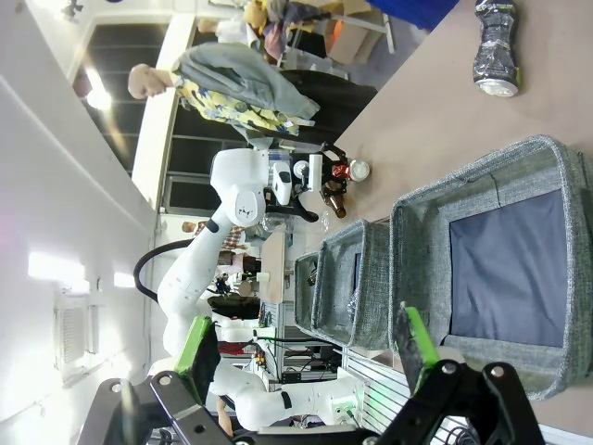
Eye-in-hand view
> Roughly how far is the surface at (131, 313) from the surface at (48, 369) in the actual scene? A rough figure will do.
The Euclidean distance from the surface at (131, 313) to the surface at (48, 369) measures 241 cm.
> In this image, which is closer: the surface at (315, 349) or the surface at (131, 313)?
Comparing the surface at (315, 349) and the surface at (131, 313), the smaller distance from the camera belongs to the surface at (315, 349).
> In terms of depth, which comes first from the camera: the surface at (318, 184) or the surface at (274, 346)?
For the surface at (318, 184) versus the surface at (274, 346), closer to the camera is the surface at (318, 184).
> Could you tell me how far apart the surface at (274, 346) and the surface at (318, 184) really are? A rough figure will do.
As the crow flies, the surface at (274, 346) to the surface at (318, 184) is 187 cm.
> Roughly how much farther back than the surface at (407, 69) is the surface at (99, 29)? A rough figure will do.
The depth gap between the surface at (407, 69) and the farther surface at (99, 29) is 362 cm.
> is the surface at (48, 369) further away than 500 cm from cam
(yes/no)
No.
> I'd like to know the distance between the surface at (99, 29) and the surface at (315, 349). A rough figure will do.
From the surface at (99, 29) to the surface at (315, 349) it is 575 cm.
